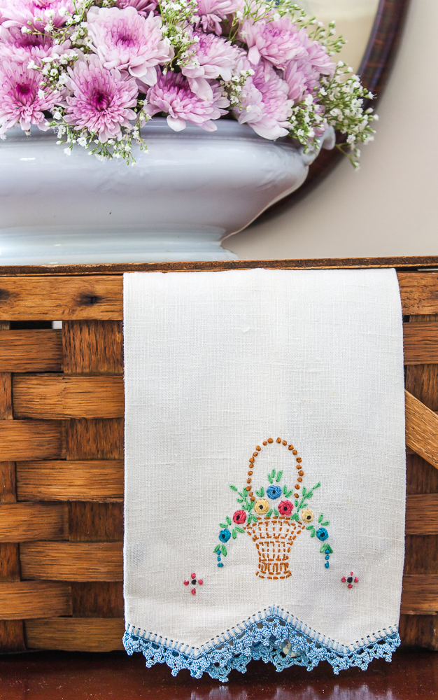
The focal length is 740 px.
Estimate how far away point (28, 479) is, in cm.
45.3
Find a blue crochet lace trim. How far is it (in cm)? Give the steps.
Location: (262, 645)
Endpoints: (127, 651), (398, 645)
Apparent span = sqrt((398 - 127)^2 + (651 - 645)^2) = 271 px
True span ≈ 15.8 cm
Depth = focal length * true span / apparent span = 740 * 15.8 / 271 = 43.1 cm
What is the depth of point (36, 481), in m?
0.452
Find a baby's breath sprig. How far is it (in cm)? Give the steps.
Location: (347, 110)
Endpoints: (338, 62), (358, 166)
Apparent span = sqrt((358 - 338)^2 + (166 - 62)^2) = 106 px
True span ≈ 8.5 cm
Depth = focal length * true span / apparent span = 740 * 8.5 / 106 = 59.3 cm
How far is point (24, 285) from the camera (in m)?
0.438
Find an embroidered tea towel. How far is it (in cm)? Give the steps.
Location: (264, 467)
Endpoints: (258, 658), (266, 271)
Apparent span = sqrt((266 - 258)^2 + (658 - 271)^2) = 387 px
True span ≈ 22.6 cm
Depth = focal length * true span / apparent span = 740 * 22.6 / 387 = 43.2 cm
